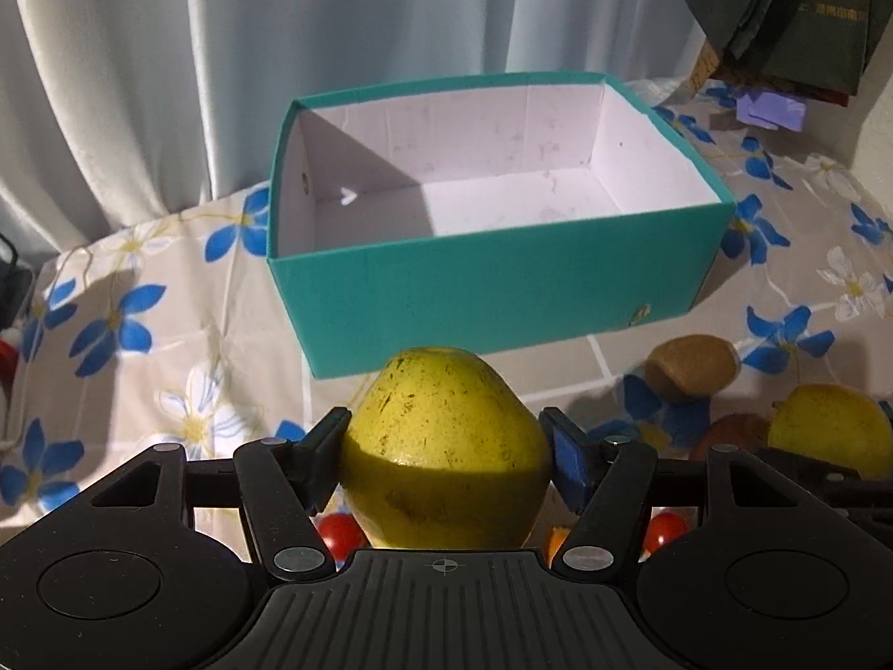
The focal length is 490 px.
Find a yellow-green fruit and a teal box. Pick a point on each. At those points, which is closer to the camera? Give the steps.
Yellow-green fruit: at (443, 459), depth ≈ 10.7 cm
Teal box: at (512, 210), depth ≈ 43.2 cm
Depths: 10.7 < 43.2
Answer: yellow-green fruit
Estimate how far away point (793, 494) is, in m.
0.068
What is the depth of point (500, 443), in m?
0.110
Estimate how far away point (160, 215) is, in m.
0.444
